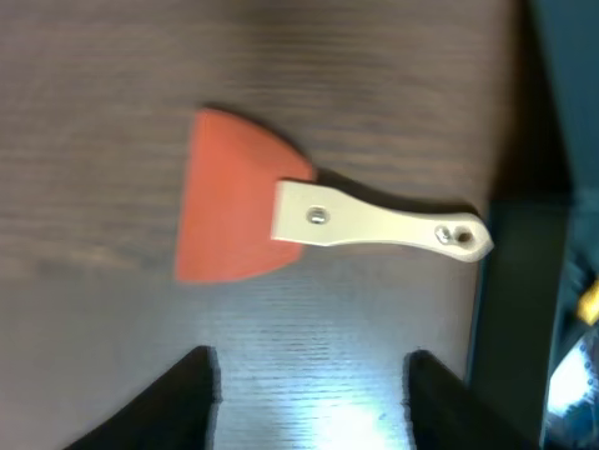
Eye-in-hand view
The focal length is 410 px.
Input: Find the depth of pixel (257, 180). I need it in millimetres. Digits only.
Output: 236
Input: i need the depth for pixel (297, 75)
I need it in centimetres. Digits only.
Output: 24.2
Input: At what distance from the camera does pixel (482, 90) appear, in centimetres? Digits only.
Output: 24.4
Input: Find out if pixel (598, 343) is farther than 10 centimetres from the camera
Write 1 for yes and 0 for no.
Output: 1
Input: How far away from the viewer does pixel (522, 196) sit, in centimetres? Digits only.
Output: 22.5
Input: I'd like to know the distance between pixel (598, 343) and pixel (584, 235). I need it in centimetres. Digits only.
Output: 6.7
